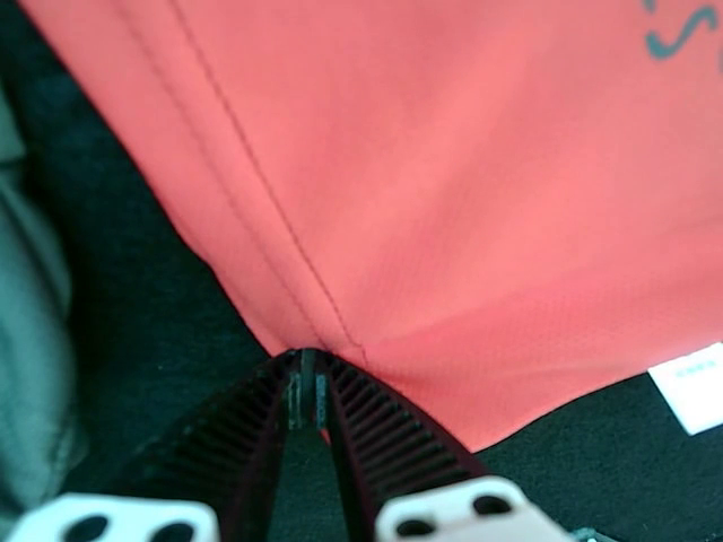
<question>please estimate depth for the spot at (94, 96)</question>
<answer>From where the picture was taken, the spot at (94, 96) is about 3.8 inches away.</answer>
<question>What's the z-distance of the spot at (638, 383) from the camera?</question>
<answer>The distance between the lens and the spot at (638, 383) is 6.2 inches.</answer>
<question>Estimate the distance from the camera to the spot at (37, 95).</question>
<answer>Relative to the camera, the spot at (37, 95) sits at a depth of 3.8 inches.</answer>
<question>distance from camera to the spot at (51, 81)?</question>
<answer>The distance between the lens and the spot at (51, 81) is 3.7 inches.</answer>
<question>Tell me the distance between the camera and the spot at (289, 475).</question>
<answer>Seen from the camera, the spot at (289, 475) lies at a depth of 6.0 inches.</answer>
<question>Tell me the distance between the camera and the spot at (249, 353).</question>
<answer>The depth of the spot at (249, 353) is 5.1 inches.</answer>
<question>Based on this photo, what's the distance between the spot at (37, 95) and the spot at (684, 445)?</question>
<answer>Going straight from the spot at (37, 95) to the spot at (684, 445) covers 8.6 inches.</answer>
